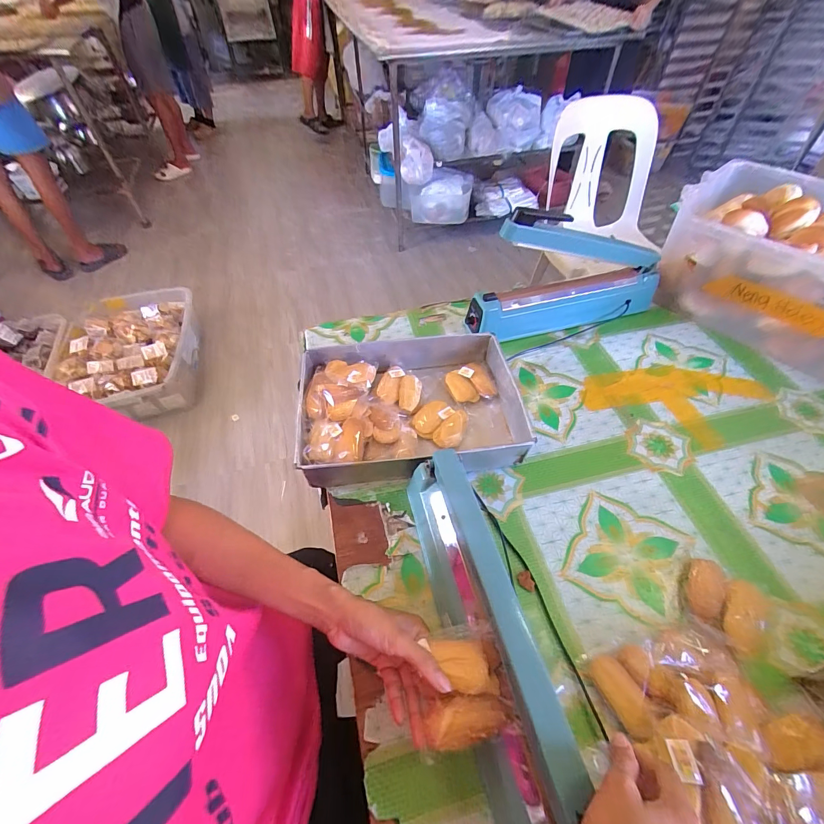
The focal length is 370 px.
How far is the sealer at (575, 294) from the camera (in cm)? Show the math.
Edges: (473, 296), (654, 296)
Real size ≈ 34.5 cm
Apparent size = 654 - 473 = 181 px
Depth = focal length * real size / apparent size = 370 * 34.5 / 181 = 70.5 cm
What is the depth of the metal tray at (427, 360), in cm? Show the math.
Edges: (293, 459), (533, 432)
Real size ≈ 40.4 cm
Apparent size = sqrt((533 - 293)^2 + (459 - 432)^2) = 242 px
Depth = focal length * real size / apparent size = 370 * 40.4 / 242 = 61.8 cm
